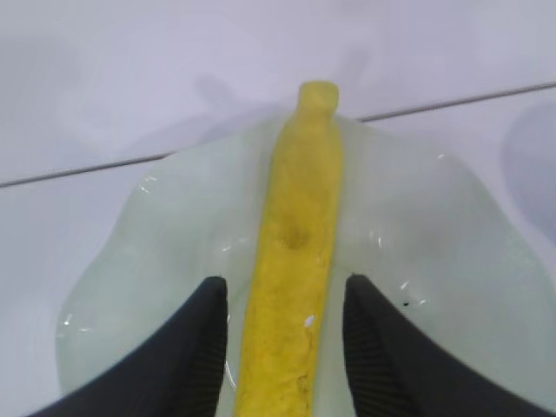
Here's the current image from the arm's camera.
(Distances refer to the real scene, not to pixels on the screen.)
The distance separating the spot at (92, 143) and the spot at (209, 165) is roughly 90 mm.
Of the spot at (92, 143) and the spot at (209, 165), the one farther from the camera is the spot at (92, 143).
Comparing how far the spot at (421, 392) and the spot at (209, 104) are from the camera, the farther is the spot at (209, 104).
